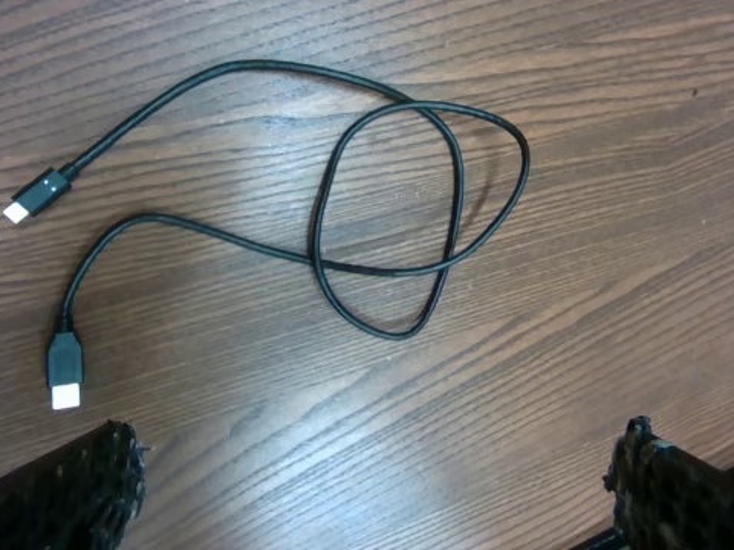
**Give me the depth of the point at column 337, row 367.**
11.9 inches

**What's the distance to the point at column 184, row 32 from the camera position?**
9.8 inches

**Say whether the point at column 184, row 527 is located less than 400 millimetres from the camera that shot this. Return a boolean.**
True

